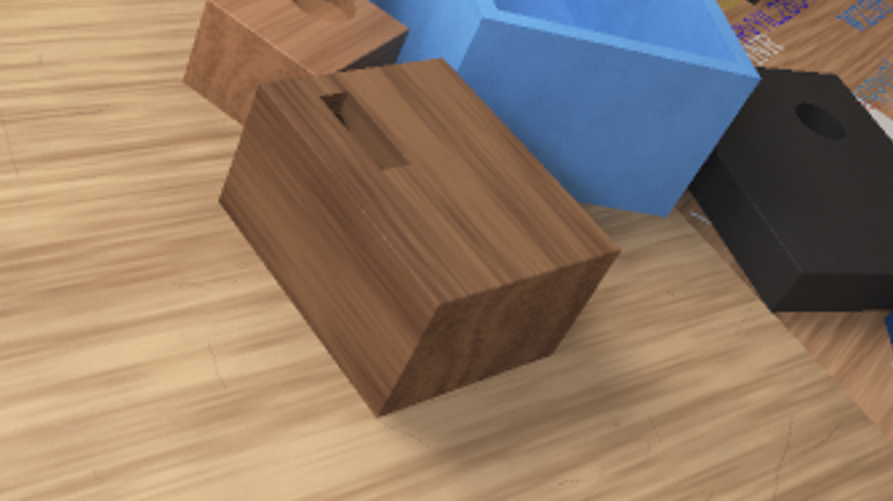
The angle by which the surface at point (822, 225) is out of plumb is 90°.
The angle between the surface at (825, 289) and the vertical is 0°.
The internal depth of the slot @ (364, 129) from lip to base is 0.010 metres.
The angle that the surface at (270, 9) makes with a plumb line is 90°.
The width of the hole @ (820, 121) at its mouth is 0.027 metres.
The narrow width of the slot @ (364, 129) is 0.013 metres.
